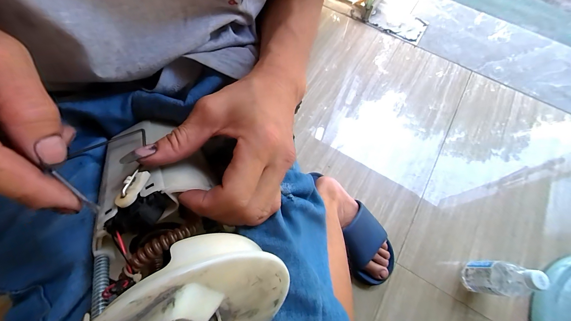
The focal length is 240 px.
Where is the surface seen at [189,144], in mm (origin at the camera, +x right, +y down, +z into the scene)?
(-71, -12, 180)

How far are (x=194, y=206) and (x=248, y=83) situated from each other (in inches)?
4.17

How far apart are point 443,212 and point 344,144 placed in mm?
290

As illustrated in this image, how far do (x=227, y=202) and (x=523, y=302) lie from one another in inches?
26.90

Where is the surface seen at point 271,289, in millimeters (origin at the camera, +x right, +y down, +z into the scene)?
(-9, 85, 160)

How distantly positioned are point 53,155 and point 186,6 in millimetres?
167

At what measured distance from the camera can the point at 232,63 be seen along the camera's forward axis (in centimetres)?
24.6

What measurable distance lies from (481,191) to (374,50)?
20.53 inches

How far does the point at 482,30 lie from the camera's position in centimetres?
82.0

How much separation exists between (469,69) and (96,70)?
0.937 metres

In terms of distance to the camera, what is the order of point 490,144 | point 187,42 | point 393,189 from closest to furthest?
point 187,42 → point 393,189 → point 490,144

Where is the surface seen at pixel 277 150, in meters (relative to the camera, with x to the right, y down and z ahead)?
(-0.005, -0.007, 0.171)

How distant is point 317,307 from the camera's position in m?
0.192

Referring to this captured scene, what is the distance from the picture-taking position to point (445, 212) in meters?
0.587

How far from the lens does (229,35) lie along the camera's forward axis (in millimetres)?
249

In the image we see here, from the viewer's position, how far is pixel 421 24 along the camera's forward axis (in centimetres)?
84.4

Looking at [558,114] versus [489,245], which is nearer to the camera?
[489,245]

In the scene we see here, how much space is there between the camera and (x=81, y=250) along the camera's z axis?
0.186m

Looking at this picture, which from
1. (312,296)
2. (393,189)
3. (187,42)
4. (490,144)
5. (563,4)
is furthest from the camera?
(563,4)

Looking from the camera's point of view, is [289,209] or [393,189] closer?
[289,209]

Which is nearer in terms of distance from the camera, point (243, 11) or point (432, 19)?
point (243, 11)

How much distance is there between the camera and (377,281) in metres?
0.509

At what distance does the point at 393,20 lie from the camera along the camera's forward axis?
857mm
